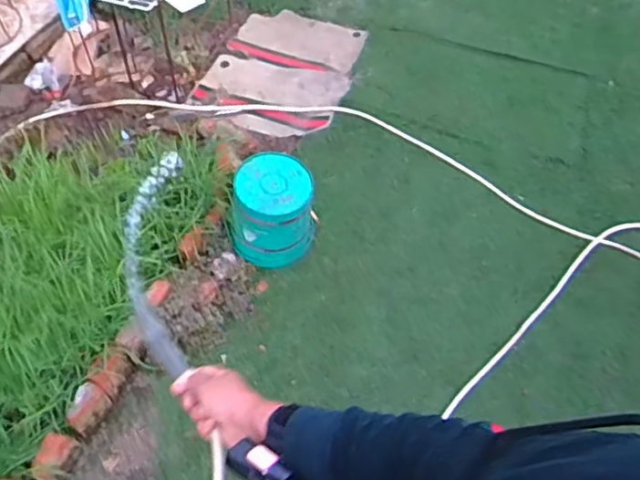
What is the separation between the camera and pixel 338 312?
6.023 feet

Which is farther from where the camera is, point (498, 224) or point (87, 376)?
point (498, 224)

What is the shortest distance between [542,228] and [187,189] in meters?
1.17

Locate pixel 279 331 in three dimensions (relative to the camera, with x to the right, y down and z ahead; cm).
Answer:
(-11.7, 26.5, 178.4)

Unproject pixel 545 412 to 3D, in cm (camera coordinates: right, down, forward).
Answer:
(62.1, 47.3, 169.7)

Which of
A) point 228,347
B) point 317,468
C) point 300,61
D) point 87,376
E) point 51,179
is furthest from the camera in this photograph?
point 300,61

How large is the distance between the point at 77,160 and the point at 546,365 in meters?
1.58

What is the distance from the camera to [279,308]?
1.82 metres

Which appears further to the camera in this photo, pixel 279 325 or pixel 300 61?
pixel 300 61

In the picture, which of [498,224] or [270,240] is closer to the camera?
[270,240]

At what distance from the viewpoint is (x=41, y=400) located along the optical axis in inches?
60.02

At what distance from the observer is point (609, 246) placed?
2.03 metres

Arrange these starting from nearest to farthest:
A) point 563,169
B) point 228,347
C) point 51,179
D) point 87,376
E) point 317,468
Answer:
point 317,468, point 87,376, point 228,347, point 51,179, point 563,169

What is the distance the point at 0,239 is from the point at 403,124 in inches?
56.04

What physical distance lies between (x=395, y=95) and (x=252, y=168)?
0.87 m

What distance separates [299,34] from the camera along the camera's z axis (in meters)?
2.58

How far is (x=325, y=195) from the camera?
2.05 meters

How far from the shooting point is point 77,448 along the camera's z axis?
1.51 meters

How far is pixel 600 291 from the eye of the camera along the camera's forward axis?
75.56 inches

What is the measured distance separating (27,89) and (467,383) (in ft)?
6.20

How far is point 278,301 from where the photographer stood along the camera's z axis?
6.017ft

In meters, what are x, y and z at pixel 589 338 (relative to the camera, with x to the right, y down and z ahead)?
(0.790, 0.287, 1.807)

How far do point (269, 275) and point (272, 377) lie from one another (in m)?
0.32
